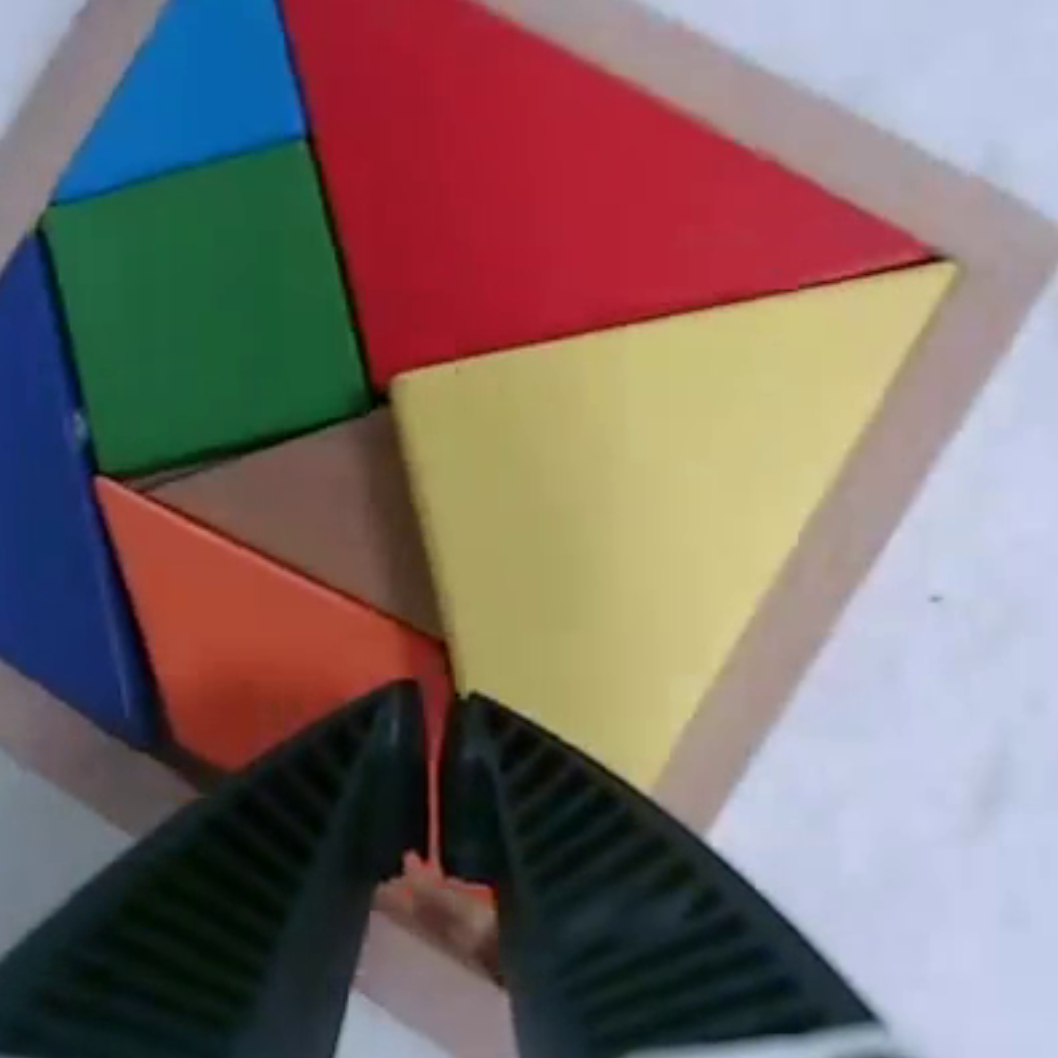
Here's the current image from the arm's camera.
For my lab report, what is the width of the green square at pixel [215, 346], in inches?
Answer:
1.4
